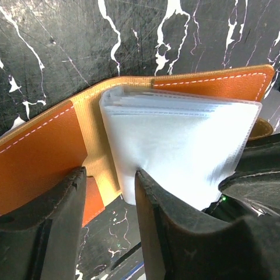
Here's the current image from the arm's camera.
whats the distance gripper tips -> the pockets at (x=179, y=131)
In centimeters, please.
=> Roughly 5.1 cm.
